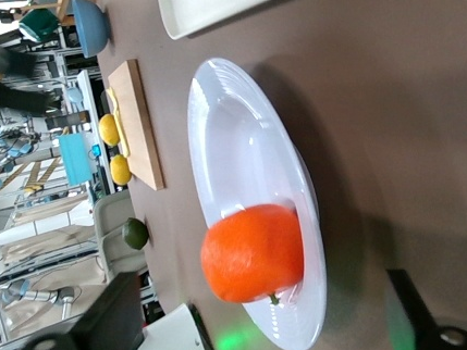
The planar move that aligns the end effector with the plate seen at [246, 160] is 1 inch left and 0 inches up.
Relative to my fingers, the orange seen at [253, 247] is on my left.
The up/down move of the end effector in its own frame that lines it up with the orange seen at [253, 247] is 1 inch down.
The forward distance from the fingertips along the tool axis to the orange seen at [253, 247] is 4 inches.
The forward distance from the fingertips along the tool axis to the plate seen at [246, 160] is 8 inches.
